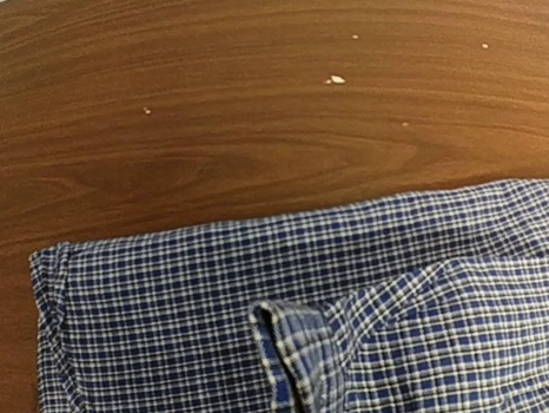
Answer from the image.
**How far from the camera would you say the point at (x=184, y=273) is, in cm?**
About 18.5 centimetres

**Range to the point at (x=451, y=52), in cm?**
About 27.0 centimetres

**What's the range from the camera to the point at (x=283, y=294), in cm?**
About 18.6 centimetres

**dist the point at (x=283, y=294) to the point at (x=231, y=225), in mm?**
About 43 millimetres

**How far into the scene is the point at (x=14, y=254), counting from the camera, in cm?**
About 20.9 centimetres

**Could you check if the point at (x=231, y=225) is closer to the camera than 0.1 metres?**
No

